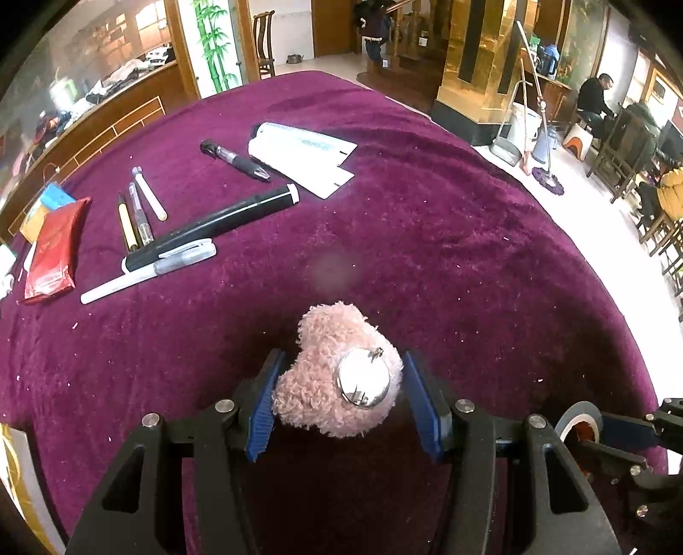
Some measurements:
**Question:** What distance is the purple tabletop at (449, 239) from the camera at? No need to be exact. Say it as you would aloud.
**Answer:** Sixteen centimetres.

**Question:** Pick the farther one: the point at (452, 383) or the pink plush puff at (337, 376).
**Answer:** The point at (452, 383).

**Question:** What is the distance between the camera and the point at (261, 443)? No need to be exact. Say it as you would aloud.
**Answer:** Seven centimetres.

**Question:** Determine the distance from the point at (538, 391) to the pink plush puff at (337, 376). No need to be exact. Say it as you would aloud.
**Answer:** Twelve centimetres.

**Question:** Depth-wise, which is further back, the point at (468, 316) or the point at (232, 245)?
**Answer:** The point at (232, 245).

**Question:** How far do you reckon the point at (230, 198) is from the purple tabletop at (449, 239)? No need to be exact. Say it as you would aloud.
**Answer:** Seventeen centimetres.

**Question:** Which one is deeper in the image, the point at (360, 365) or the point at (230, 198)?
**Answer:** The point at (230, 198).

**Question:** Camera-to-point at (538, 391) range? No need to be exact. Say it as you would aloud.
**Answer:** Eleven centimetres.

